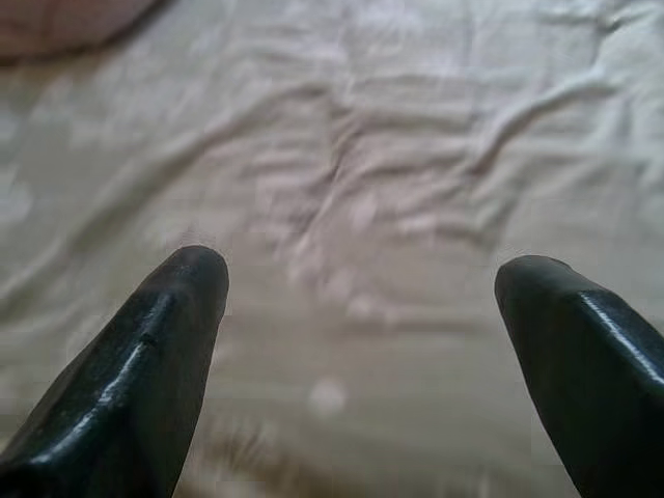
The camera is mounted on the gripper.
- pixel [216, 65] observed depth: 43.7 centimeters
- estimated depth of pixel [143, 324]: 6.6 centimeters
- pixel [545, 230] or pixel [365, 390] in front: Pixel [365, 390]
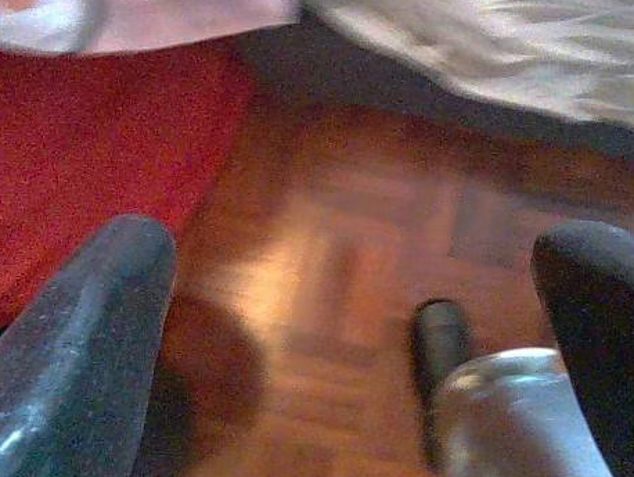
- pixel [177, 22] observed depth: 32.4 centimeters
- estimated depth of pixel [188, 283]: 69.5 centimeters
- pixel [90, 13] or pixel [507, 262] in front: Pixel [90, 13]
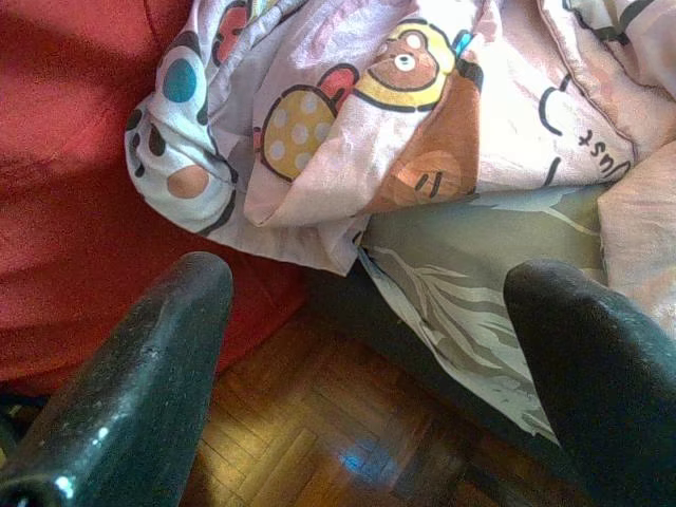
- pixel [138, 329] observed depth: 6.8 centimeters
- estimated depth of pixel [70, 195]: 30.5 centimeters
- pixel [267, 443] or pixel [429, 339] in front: Pixel [429, 339]
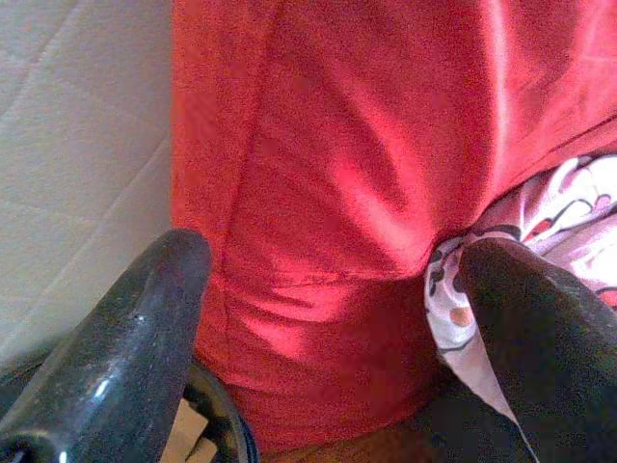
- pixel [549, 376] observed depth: 6.8 centimeters
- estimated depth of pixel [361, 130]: 17.7 centimeters
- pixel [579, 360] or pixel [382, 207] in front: Pixel [579, 360]
